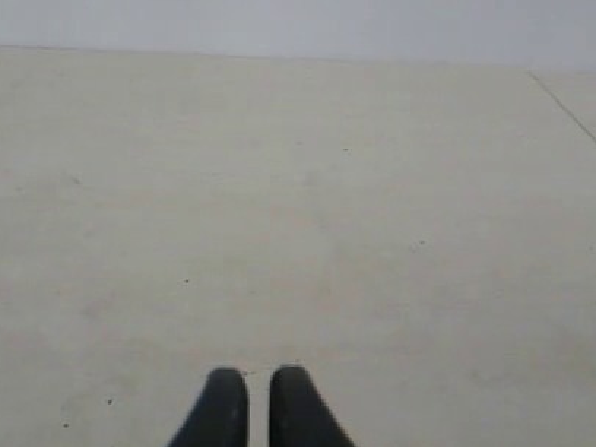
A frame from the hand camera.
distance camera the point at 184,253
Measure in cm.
41.8 cm.
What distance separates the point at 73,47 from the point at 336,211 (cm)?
31.5 cm.
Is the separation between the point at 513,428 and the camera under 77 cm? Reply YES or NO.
YES.
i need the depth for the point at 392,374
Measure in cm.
35.8 cm.
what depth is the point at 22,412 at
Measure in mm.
315 mm.
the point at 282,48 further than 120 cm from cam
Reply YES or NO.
NO.
